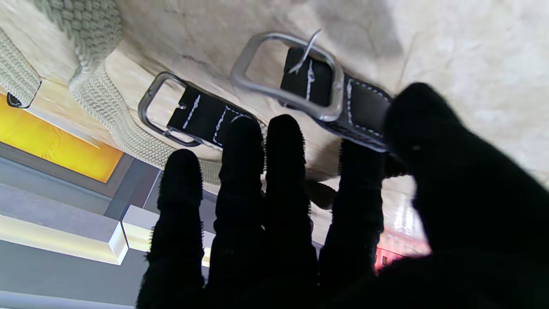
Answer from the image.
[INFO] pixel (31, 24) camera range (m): 0.154
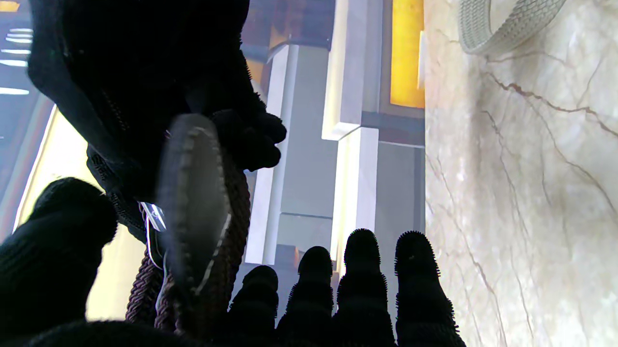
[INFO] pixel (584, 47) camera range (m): 0.174
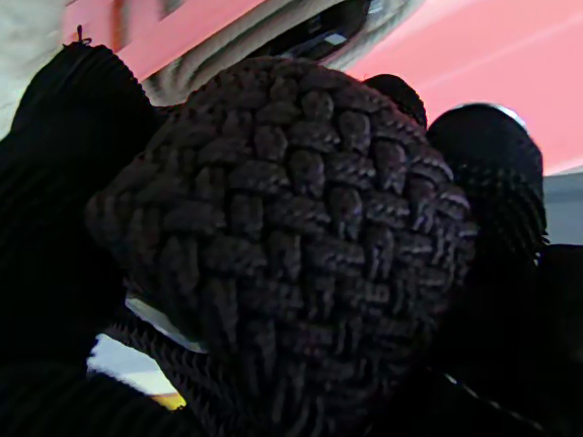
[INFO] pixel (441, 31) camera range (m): 0.228
